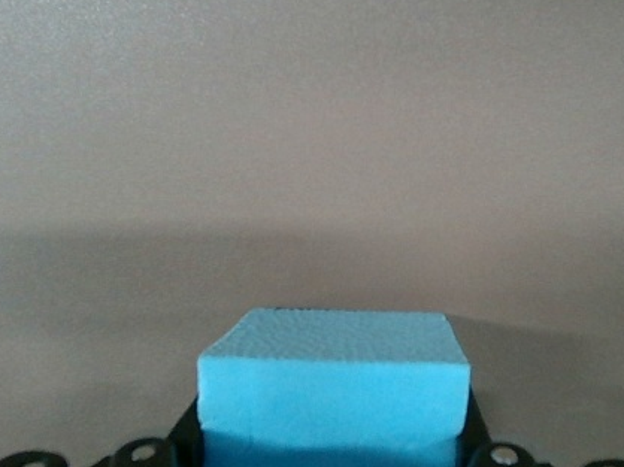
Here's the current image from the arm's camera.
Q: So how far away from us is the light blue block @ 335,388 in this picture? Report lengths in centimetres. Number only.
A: 12.5
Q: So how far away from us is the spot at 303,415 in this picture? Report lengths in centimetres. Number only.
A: 12.7
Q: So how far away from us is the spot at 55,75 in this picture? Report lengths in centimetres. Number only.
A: 17.7
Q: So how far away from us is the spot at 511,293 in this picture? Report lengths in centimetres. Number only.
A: 16.7
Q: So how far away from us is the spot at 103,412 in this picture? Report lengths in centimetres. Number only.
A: 19.7
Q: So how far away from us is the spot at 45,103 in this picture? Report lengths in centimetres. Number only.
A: 17.9
